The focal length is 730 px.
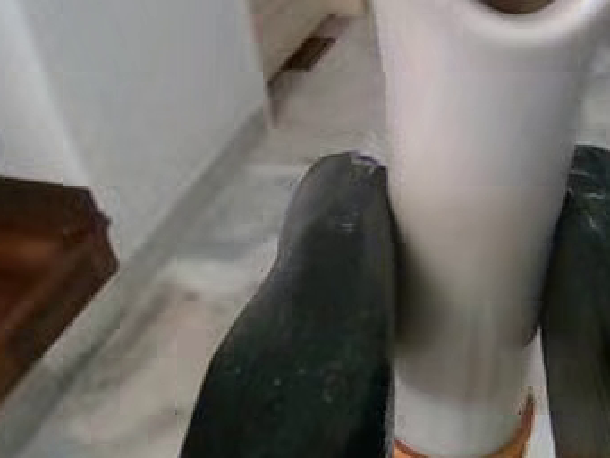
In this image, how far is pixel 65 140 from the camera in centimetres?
107.9

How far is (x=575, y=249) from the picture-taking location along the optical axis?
7.6 centimetres

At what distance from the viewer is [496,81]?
6.3 cm

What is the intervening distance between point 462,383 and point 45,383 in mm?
1081

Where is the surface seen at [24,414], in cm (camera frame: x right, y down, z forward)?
(-36.7, 24.2, 106.2)

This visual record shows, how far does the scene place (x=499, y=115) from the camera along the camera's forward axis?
0.216 feet

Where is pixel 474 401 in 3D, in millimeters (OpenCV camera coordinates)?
(23, 23, 98)

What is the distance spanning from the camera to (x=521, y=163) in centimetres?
7.0

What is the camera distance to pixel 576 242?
0.251 feet

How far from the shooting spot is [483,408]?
3.91 inches

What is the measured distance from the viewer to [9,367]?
102.6 cm

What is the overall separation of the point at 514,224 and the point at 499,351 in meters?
0.022

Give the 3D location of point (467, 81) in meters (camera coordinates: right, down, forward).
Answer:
(0.015, -0.013, 0.064)

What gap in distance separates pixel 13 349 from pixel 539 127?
1051mm

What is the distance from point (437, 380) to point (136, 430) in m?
1.025

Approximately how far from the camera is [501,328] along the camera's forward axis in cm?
8.8
